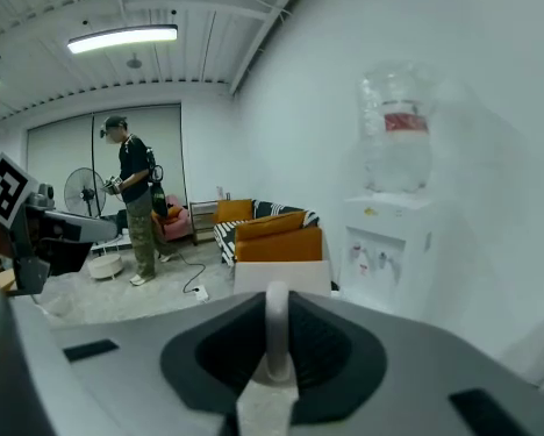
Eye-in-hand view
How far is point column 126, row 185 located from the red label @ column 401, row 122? 193.1 centimeters
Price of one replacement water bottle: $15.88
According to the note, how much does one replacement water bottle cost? One replacement water bottle costs $15.88.
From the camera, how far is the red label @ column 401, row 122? 42.0 centimeters
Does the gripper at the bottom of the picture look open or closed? The gripper looks closed.
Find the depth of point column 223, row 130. 286.1 centimeters
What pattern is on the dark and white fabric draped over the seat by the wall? Black and white stripes
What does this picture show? A wide-angle view of a white-walled room shows a person standing near a fan, a sofa with orange cushions, a water dispenser, and part of a gripper in the foreground.
